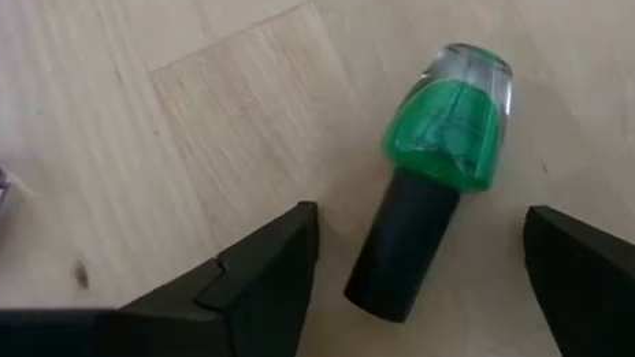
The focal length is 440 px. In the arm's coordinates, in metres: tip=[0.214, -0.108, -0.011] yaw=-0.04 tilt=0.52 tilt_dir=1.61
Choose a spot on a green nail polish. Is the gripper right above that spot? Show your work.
Green nail polish: pixel (435, 170)
Going straight down, the gripper lands at: (416, 220)
Offset right in the picture ~ 0.003 m
Offset up in the picture ~ 0.010 m
Picture right, in the arm's axes = (cos(yaw), sin(yaw)) = (cos(-0.04), sin(-0.04)) = (0.999, -0.040)
Picture up, in the arm's axes = (-sin(yaw), cos(yaw)) = (0.040, 0.999)
Move = offset right * picture right + offset up * picture up = 0.003 * (0.999, -0.040) + 0.010 * (0.040, 0.999) = (0.003, 0.010) m
Goal = tip + move = (0.214, -0.108) + (0.003, 0.010) = (0.217, -0.098) m
Distance to move = sqrt(0.003**2 + 0.010**2) = 0.010 m
Lined up (within 0.02 m)? 0.010 < 0.02, so yes
